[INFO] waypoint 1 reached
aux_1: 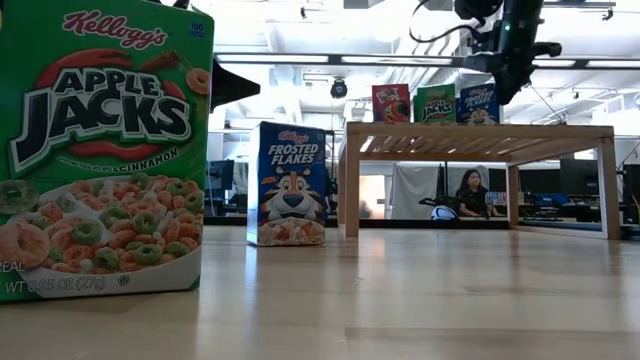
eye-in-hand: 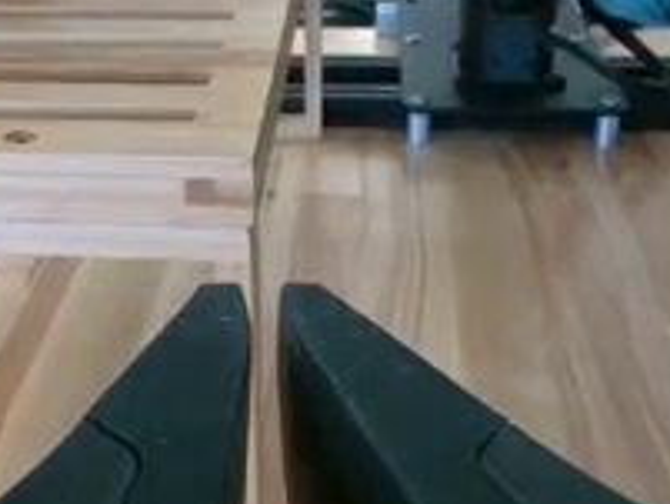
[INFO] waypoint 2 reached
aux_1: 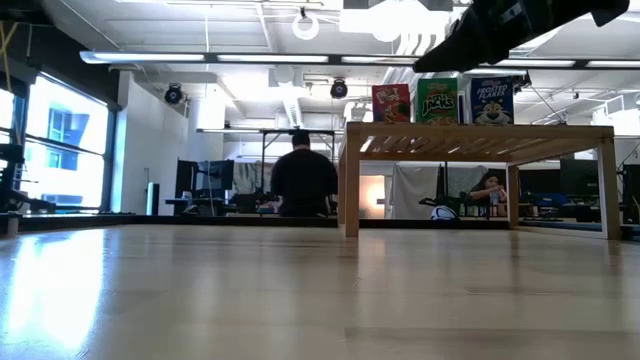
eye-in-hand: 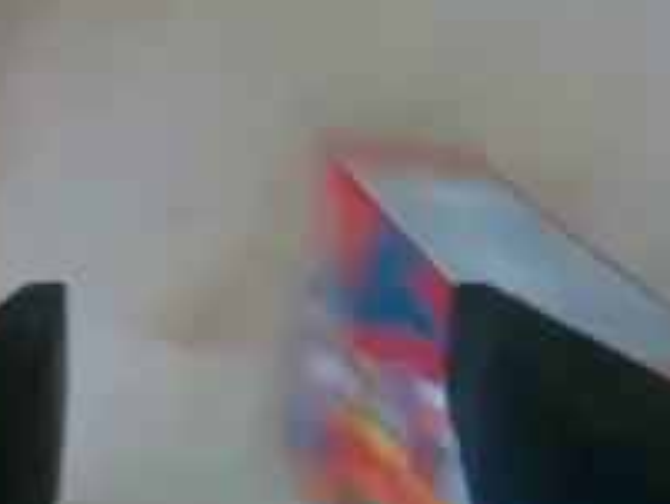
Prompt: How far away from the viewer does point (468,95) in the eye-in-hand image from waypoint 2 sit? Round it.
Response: 26 centimetres.

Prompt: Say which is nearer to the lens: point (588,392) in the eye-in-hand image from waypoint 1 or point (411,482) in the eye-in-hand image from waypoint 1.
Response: Point (411,482) in the eye-in-hand image from waypoint 1.

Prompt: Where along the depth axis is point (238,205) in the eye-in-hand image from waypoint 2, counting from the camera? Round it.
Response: 26 centimetres.

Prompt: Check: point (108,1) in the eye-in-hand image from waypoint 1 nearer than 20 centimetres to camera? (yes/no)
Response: No.

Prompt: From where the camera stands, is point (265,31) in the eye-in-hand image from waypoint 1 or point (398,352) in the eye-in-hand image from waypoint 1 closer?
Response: Point (398,352) in the eye-in-hand image from waypoint 1.

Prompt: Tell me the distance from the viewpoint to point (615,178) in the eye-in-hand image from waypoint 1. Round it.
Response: 61 centimetres.

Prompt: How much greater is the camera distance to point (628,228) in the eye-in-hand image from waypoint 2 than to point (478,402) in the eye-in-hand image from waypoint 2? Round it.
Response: 18 centimetres.

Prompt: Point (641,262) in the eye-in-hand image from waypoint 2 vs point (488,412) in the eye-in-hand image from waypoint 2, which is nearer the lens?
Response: Point (488,412) in the eye-in-hand image from waypoint 2.

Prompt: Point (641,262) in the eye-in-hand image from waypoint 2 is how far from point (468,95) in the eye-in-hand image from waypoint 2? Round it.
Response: 7 centimetres.

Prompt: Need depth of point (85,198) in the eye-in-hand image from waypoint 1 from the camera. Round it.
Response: 24 centimetres.

